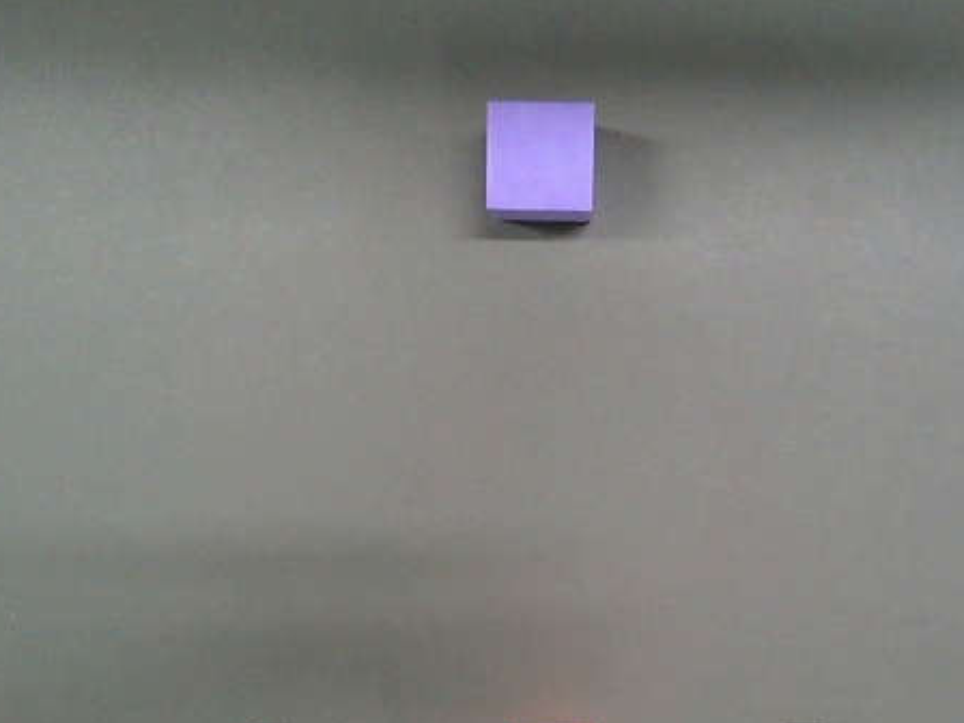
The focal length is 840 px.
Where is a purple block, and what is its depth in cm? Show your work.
Position in the image: (541, 145)
Edges: (540, 102), (540, 220)
Size in the image = 220 - 102 = 118 px
Actual size: about 6.5 cm
Depth = focal length * actual size / size in the image = 840 * 6.5 / 118 = 46.3 cm
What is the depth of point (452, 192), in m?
0.532
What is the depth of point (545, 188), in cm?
47.6
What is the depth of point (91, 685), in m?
0.595
